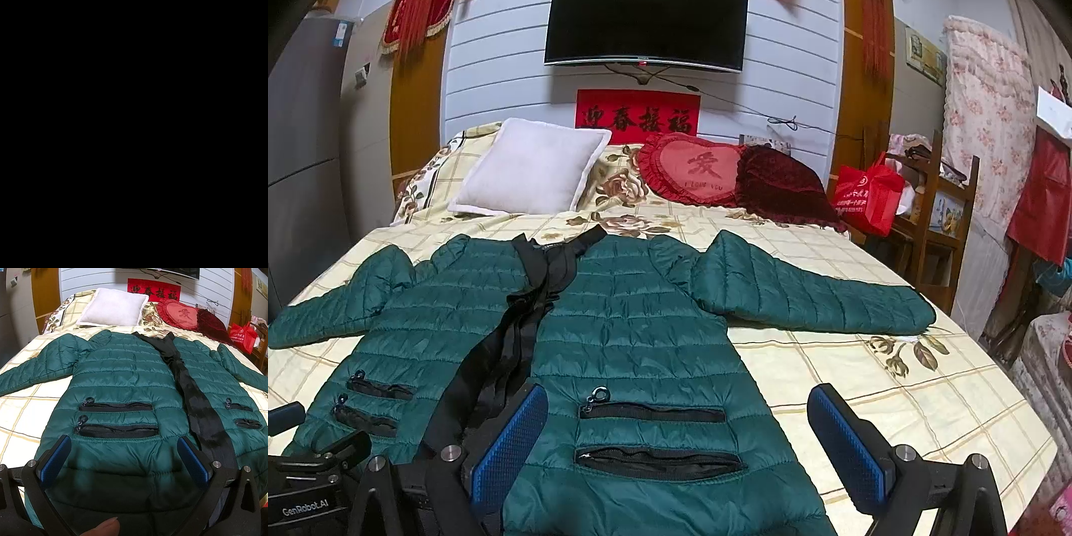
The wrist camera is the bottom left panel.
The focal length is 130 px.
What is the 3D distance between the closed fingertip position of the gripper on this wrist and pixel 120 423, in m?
0.04

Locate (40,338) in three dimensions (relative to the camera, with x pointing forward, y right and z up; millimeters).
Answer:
(476, -489, 345)

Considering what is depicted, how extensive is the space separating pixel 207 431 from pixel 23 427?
32.0 cm

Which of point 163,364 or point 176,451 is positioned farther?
point 163,364

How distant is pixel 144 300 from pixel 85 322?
463 millimetres

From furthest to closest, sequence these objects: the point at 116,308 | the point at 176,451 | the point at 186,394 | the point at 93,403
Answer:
the point at 116,308, the point at 186,394, the point at 93,403, the point at 176,451

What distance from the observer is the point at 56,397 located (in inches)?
9.21

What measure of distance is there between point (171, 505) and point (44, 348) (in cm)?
47.3

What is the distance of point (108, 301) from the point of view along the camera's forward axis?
25.09 inches

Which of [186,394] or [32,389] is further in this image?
[32,389]

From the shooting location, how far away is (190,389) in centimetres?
22.8

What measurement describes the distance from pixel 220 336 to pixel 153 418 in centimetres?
127.4

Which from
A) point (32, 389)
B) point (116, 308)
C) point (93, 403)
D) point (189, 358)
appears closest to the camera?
point (93, 403)

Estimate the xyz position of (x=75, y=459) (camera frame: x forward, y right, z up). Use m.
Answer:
(0.126, -0.067, -0.067)

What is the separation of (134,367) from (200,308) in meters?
1.30

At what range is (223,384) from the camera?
0.867 feet

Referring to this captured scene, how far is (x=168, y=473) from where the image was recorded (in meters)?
0.12

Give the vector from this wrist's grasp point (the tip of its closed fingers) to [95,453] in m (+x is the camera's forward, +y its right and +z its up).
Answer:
(0.005, -0.034, -0.024)

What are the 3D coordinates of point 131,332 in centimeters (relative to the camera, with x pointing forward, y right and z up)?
(57.1, -0.5, 34.7)

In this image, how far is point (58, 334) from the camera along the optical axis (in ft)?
1.80

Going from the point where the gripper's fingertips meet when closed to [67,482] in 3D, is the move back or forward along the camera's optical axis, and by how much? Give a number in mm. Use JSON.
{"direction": "back", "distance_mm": 27}

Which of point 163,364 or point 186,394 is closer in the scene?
point 186,394

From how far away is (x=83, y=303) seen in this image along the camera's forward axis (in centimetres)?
69.2

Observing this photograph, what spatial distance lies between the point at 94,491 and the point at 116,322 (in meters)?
0.82

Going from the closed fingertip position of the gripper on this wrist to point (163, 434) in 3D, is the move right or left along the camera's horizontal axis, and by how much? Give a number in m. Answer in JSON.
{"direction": "right", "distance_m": 0.048}

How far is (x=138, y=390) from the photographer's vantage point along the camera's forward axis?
21.7 centimetres

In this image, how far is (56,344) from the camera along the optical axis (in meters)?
0.29
